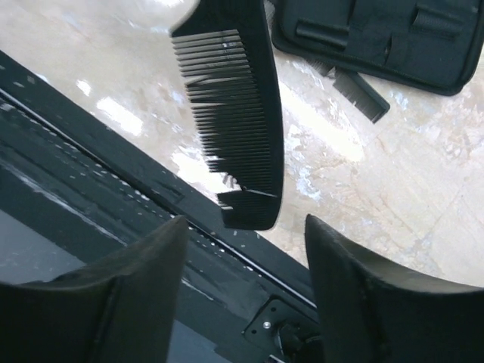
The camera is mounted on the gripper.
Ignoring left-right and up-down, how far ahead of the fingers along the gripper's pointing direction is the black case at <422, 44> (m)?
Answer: 0.236m.
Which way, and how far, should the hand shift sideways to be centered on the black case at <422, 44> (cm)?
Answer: Right by 18.8cm.
